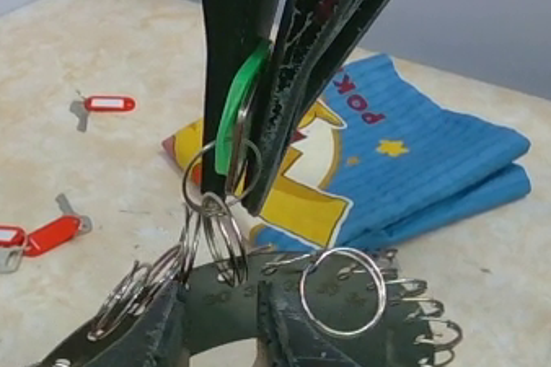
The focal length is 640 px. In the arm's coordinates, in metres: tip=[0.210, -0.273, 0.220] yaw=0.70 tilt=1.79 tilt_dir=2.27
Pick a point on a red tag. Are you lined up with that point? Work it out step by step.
Red tag: at (57, 232)
Going straight down, the gripper lands: below the image
Gap right in the image ~ -0.125 m
Gap up in the image ~ 0.254 m
Image right, in the arm's axes = (cos(yaw), sin(yaw)) = (cos(0.70), sin(0.70)) = (0.765, 0.644)
Image up, in the arm's axes = (-sin(yaw), cos(yaw)) = (-0.644, 0.765)
Move = gap right * image right + gap up * image up = -0.125 * (0.765, 0.644) + 0.254 * (-0.644, 0.765) = (-0.259, 0.114) m
Target = tip + move = (0.210, -0.273) + (-0.259, 0.114) = (-0.049, -0.159) m
Length of the move = sqrt((-0.259)**2 + 0.114**2) = 0.283 m
Lined up (within 0.02 m)? 0.283 >= 0.02, so no
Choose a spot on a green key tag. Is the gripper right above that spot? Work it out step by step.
Green key tag: at (250, 69)
Going straight down, the gripper lands: below the image
Gap right in the image ~ 0.005 m
Gap up in the image ~ 0.020 m
Image right, in the arm's axes = (cos(yaw), sin(yaw)) = (cos(0.70), sin(0.70)) = (0.765, 0.644)
Image up, in the arm's axes = (-sin(yaw), cos(yaw)) = (-0.644, 0.765)
Move = gap right * image right + gap up * image up = 0.005 * (0.765, 0.644) + 0.020 * (-0.644, 0.765) = (-0.009, 0.019) m
Target = tip + move = (0.210, -0.273) + (-0.009, 0.019) = (0.201, -0.254) m
Length of the move = sqrt((-0.009)**2 + 0.019**2) = 0.021 m
Lined up (within 0.02 m)? 0.021 >= 0.02, so no
